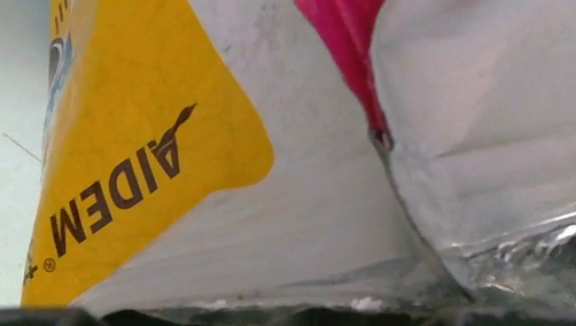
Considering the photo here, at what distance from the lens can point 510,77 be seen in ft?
0.252

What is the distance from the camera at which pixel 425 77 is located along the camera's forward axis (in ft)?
0.254

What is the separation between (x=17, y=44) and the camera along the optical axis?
0.578 feet

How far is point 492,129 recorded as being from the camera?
0.076 m

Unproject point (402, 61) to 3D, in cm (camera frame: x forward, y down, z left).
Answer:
(7.9, -1.6, -1.8)

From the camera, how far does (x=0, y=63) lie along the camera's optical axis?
0.566 feet

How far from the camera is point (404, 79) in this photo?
0.078m

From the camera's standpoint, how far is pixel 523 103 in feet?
0.250

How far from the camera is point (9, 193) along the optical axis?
178 mm

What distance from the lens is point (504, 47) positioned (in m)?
0.078
